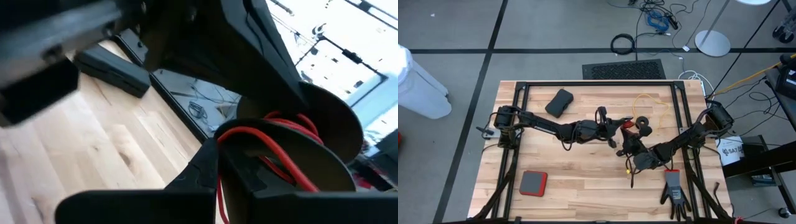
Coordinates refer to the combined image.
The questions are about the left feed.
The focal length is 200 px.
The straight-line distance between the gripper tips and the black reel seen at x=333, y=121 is 0.06 m.
